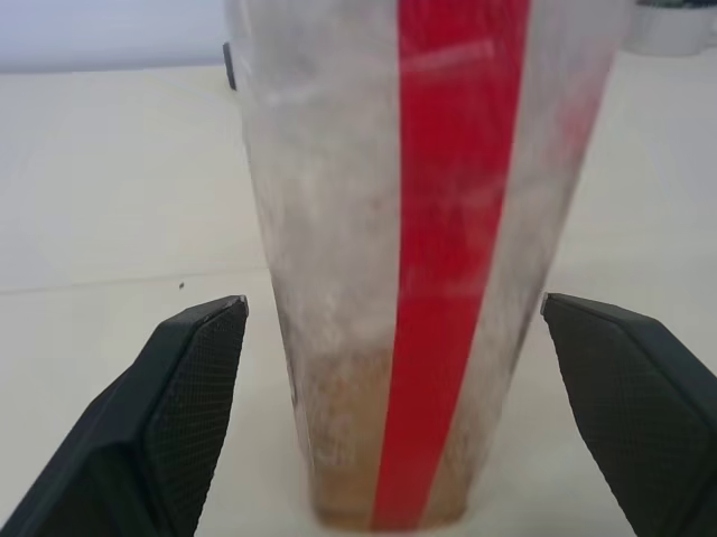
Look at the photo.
> Tell me how far into the scene the surface at x=169, y=369 sits, measured from the camera. Report lengths in mm. Don't use digits.
sixty-five millimetres
> How far away does the surface at x=484, y=344 sit from the point where this was shot, in mm? Don't use digits.
seventy-two millimetres
> Give me the range from the camera to the surface at x=476, y=457. Report lengths in mm. Don't use digits.
ninety-seven millimetres
> How much distance lies between the surface at x=484, y=344 and the surface at x=292, y=516, point to point, in mm? Don't use digits.
sixty-nine millimetres
> ok so the surface at x=441, y=349 and the surface at x=292, y=516, which one is further away from the camera in this shot
the surface at x=292, y=516
> What depth does the camera see the surface at x=387, y=411 at, in mm? Don't use digits.
eighty-four millimetres
> distance camera the surface at x=235, y=370
Report lengths in mm. Don't use digits.
ninety-three millimetres
